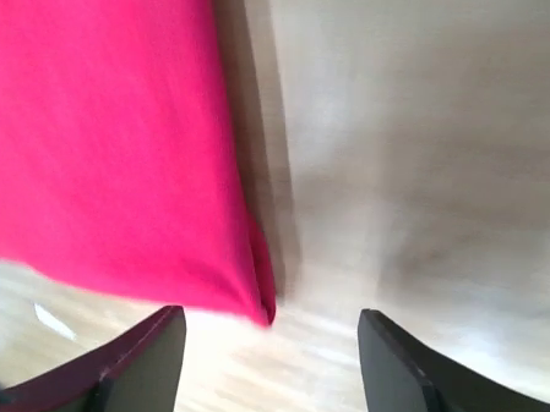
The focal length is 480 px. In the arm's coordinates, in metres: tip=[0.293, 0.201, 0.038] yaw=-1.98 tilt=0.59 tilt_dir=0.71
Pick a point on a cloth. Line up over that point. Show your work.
Cloth: at (56, 97)
Spot straight below the gripper: (312, 271)
Offset right in the image ≈ -0.092 m
Offset up in the image ≈ 0.051 m
Image right, in the arm's axes = (cos(yaw), sin(yaw)) = (cos(-1.98), sin(-1.98)) = (-0.398, -0.917)
Image up, in the arm's axes = (-sin(yaw), cos(yaw)) = (0.917, -0.398)
Move = offset right · image right + offset up · image up = -0.092 · (-0.398, -0.917) + 0.051 · (0.917, -0.398) = (0.083, 0.064) m
Goal = tip + move = (0.293, 0.201) + (0.083, 0.064) = (0.376, 0.265) m
Distance to move = √(0.083² + 0.064²) = 0.105 m
Lined up to begin with (within 0.02 m)? 0.105 ≥ 0.02, so no
